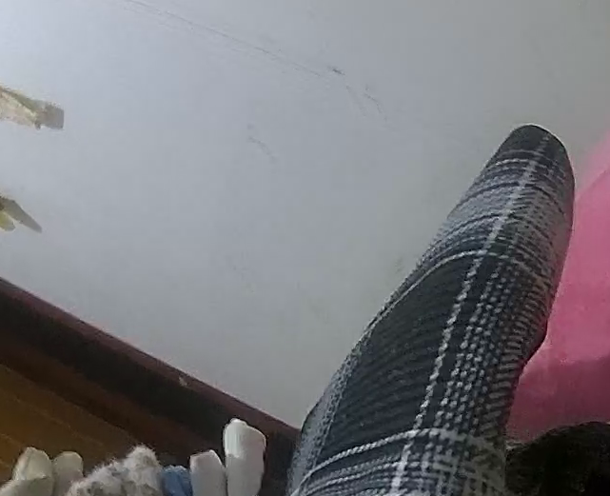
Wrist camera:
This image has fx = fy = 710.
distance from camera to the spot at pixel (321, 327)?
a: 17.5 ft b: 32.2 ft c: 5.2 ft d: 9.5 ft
c
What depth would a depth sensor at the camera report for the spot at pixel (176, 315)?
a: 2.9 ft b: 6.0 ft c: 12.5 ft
b
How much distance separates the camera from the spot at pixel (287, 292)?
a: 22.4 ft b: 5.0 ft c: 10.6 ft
b
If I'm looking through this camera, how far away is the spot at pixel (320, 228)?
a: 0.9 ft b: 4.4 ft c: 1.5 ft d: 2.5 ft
b
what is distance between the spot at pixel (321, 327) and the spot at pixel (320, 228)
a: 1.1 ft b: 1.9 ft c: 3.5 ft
a
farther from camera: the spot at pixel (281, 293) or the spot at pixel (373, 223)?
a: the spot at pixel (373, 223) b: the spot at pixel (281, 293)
b
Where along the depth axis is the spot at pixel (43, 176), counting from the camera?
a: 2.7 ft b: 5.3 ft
b
